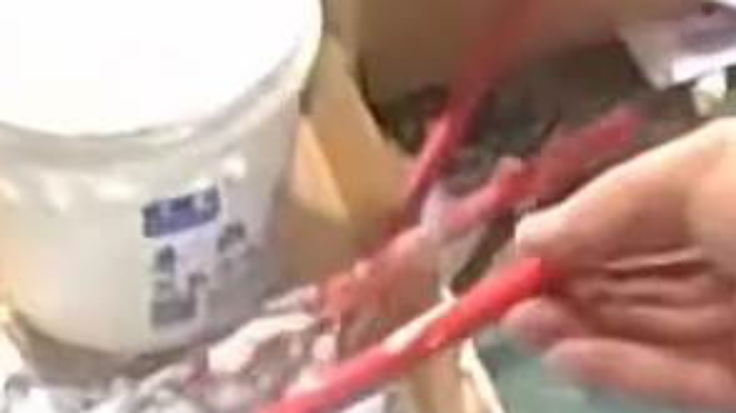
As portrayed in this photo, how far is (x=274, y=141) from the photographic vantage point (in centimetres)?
60.3

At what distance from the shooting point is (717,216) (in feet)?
1.505

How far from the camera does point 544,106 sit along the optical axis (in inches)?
28.01

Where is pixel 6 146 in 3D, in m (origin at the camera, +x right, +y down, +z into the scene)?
(-0.107, -0.018, 0.564)

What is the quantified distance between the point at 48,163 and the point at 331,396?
11.3 centimetres

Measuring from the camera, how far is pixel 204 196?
23.53 inches

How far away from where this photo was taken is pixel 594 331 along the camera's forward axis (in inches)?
19.86

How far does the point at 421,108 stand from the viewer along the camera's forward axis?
2.364 ft

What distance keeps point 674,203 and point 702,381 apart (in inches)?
2.01

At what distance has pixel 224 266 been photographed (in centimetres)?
62.3

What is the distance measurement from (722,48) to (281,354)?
0.716 feet

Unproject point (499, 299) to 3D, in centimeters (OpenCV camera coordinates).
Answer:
(3.6, 2.5, 51.6)

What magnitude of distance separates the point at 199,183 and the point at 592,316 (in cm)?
14.4

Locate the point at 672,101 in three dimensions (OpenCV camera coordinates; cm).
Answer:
(11.6, -4.0, 71.4)

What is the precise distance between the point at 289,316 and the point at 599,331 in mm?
140

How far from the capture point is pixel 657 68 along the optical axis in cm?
72.0

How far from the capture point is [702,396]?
496mm
